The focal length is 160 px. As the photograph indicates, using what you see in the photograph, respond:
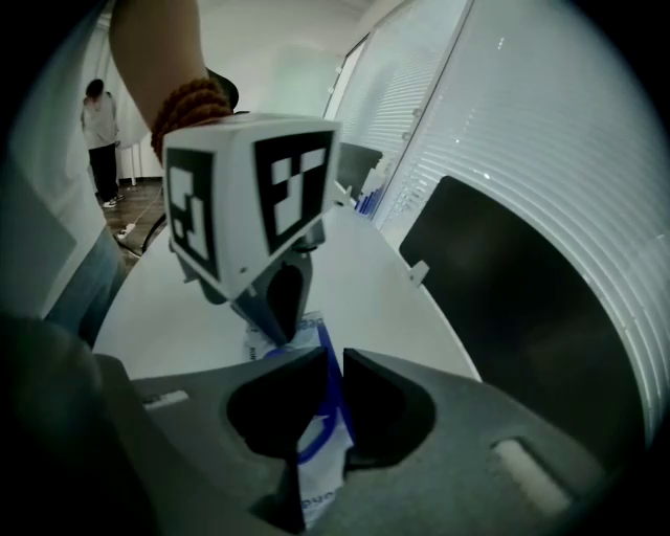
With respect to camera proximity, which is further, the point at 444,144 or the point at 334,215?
the point at 334,215

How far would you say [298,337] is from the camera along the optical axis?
17.3 cm

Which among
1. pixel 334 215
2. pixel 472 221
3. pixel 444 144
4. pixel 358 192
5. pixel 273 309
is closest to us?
pixel 273 309

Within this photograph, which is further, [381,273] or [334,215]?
[334,215]

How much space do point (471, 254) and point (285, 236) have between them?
0.323 metres

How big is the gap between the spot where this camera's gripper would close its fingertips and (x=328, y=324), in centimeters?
11.3

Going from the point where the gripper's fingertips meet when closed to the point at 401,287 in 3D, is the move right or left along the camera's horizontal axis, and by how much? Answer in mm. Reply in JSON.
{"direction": "right", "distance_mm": 152}

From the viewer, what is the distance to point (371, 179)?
1.660ft

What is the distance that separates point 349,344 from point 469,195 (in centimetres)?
35.4

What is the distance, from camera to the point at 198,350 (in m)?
0.132

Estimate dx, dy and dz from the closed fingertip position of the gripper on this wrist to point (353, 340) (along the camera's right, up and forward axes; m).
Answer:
(0.030, -0.050, 0.101)

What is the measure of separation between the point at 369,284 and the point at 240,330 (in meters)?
0.234

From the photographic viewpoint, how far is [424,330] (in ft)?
0.854

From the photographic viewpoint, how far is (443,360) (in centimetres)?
21.8

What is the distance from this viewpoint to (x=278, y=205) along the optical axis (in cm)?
7.7

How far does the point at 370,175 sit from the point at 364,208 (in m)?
0.123

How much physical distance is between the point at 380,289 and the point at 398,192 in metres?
0.362

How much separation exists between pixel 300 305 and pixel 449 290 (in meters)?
0.296

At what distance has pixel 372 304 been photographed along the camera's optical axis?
10.71 inches

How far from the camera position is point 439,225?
0.313 meters

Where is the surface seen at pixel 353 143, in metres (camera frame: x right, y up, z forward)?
(0.094, 0.712, 0.774)

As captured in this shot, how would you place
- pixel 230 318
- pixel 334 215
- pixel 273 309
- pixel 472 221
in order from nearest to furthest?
pixel 273 309, pixel 230 318, pixel 472 221, pixel 334 215

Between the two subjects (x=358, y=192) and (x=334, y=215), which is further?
(x=358, y=192)

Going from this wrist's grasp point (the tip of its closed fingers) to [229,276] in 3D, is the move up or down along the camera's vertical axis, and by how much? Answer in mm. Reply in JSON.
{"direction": "up", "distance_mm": 48}

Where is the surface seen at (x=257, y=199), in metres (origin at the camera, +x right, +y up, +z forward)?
(-0.035, 0.030, 0.063)

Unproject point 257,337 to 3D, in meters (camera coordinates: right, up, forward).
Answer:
(-0.087, -0.077, 0.154)

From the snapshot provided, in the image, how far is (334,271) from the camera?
11.98 inches
